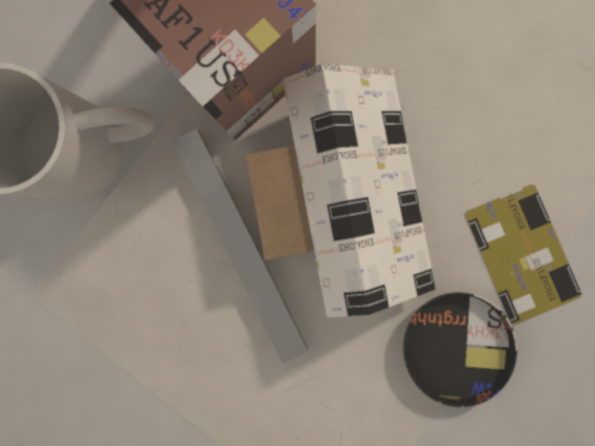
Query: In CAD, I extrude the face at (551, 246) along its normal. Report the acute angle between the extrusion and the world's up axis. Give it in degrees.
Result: 0°
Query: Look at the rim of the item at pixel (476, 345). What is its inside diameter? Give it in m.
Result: 0.075 m
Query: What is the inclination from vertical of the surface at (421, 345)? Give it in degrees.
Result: 90°
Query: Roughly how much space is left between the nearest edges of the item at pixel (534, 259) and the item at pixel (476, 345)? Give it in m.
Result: 0.005 m
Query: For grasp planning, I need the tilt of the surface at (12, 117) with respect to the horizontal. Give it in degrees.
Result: 90°
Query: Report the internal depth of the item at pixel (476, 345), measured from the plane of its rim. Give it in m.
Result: 0.011 m
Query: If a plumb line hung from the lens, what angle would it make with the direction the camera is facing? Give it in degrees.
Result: 1°
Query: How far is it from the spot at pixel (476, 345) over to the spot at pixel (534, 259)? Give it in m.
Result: 0.072 m
